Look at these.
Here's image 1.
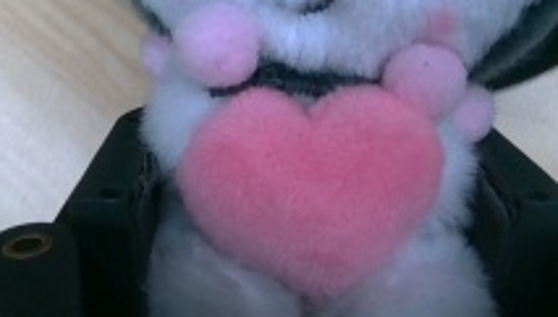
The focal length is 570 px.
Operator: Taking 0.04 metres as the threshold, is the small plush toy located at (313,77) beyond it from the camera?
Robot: Yes
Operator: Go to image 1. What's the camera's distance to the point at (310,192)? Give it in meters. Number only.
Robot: 0.072
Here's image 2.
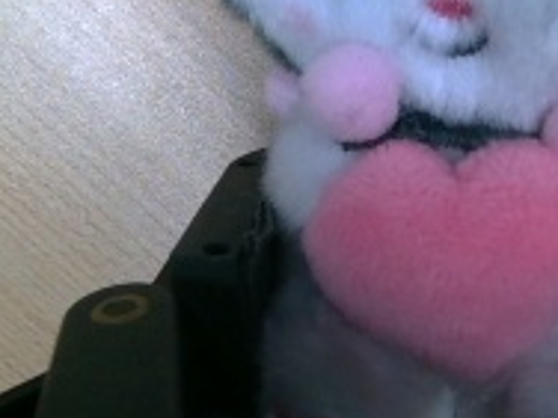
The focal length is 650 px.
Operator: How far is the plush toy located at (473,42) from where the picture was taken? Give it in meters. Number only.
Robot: 0.053
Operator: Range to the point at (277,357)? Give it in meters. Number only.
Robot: 0.078
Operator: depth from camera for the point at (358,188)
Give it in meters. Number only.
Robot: 0.059
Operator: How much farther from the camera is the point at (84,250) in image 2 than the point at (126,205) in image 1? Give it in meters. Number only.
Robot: 0.051
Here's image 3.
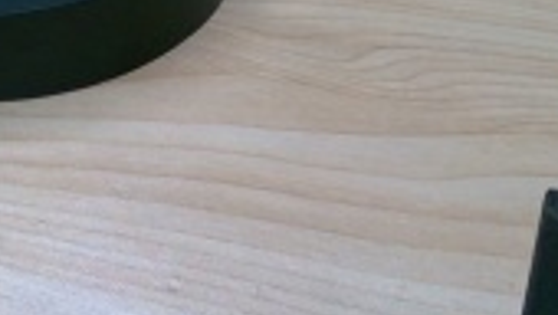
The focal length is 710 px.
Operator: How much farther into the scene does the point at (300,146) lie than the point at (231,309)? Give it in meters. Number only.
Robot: 0.037
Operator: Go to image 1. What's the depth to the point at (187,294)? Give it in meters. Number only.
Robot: 0.077
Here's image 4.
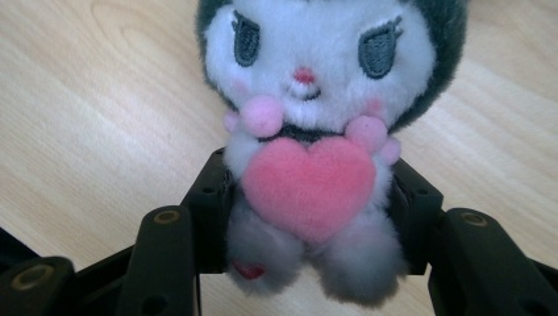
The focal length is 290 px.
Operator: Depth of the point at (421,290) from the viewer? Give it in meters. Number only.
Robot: 0.168
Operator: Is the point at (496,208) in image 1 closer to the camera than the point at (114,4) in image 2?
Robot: Yes
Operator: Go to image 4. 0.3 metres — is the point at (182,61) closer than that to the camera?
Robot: Yes
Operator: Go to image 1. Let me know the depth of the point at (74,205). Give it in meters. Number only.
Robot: 0.075
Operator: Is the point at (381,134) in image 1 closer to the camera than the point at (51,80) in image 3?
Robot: Yes
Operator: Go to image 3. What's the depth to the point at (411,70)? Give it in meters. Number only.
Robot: 0.221
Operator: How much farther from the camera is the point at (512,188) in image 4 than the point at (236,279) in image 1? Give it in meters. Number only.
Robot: 0.086
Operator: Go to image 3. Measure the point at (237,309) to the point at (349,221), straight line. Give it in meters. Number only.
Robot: 0.038
